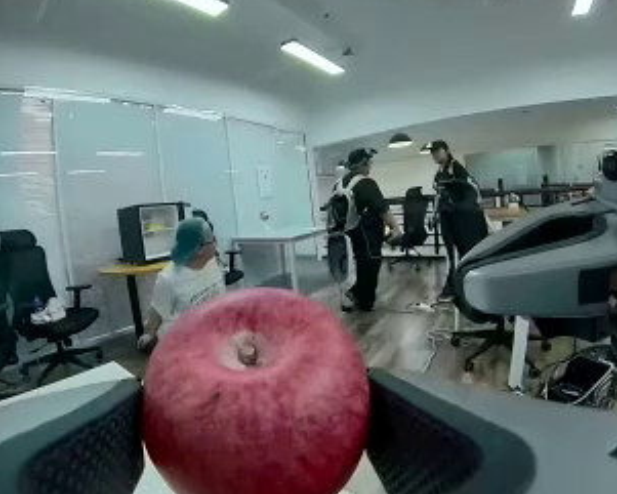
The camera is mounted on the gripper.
**Could you tell me how far apart the point at (244, 35) and the point at (83, 37) really are?**
207cm

**Estimate the camera's range to the point at (68, 15).**
189cm

**Along the optical axis, what's the offset from the point at (83, 37) to the point at (244, 35)?**
140cm

**State how much farther from the camera the point at (124, 95) is than the point at (21, 216).**
71cm

**Tell me the distance from the viewpoint to the point at (140, 318).**
232cm

